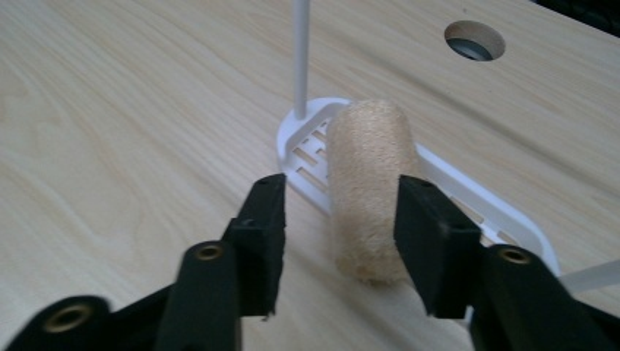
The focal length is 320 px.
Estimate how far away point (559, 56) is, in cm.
25.1
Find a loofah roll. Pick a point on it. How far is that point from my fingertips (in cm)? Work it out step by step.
Where the fingertips would meet: at (334, 199), depth: about 11.2 cm
Loofah roll: at (370, 149), depth: about 14.6 cm
Forward = object depth - fingertip depth = 14.6 - 11.2 = 3.4 cm
Right of the fingertips: about 1.9 cm
Down from the fingertips: about -2.0 cm
Total distance = sqrt(forward^2 + right^2 + down^2) = sqrt(3.4^2 + 1.9^2 + (-2.0)^2) = 4.4 cm
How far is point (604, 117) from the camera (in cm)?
22.3
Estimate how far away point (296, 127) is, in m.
0.19
